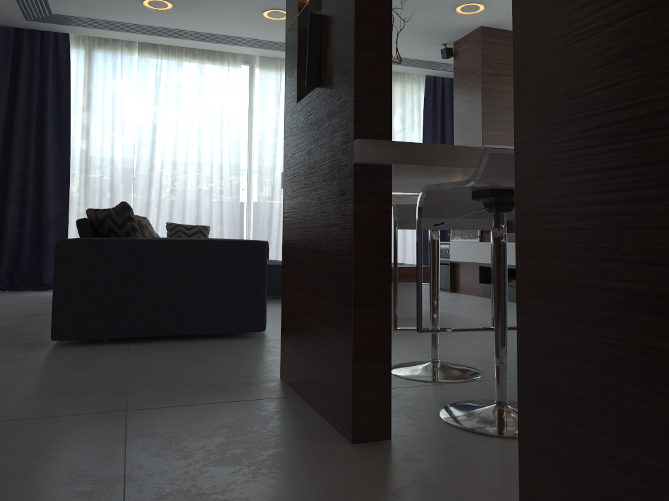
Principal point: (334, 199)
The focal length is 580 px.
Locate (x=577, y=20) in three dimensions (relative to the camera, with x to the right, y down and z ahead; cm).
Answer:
(31, -23, 74)

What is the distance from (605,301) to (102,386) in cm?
177

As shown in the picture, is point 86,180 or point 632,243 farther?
point 86,180

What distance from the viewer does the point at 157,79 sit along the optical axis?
609 cm

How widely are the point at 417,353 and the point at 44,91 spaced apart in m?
4.82

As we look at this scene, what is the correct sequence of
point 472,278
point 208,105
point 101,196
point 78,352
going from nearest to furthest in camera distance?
point 78,352 < point 472,278 < point 101,196 < point 208,105

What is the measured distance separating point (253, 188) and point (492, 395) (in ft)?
16.0

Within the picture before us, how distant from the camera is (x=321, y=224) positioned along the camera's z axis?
170 centimetres

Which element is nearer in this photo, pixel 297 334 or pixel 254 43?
pixel 297 334

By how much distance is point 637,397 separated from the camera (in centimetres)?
63

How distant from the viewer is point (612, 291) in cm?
67

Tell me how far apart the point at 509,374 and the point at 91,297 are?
1890 mm

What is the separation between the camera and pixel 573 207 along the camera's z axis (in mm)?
734

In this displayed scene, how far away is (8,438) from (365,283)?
3.21 ft

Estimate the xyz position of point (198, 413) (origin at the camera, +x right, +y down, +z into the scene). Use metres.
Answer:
(-0.39, 0.62, 1.66)

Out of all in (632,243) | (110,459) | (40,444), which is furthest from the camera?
(40,444)

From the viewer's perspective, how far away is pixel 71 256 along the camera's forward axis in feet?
8.85

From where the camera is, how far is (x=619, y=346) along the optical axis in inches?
25.9

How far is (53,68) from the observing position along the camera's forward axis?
5764mm

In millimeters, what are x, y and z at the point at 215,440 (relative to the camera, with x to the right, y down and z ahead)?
(-296, 605, 1443)

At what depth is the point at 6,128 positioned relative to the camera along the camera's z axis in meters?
5.60

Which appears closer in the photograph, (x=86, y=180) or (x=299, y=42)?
(x=299, y=42)

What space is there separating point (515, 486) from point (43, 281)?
17.8 ft
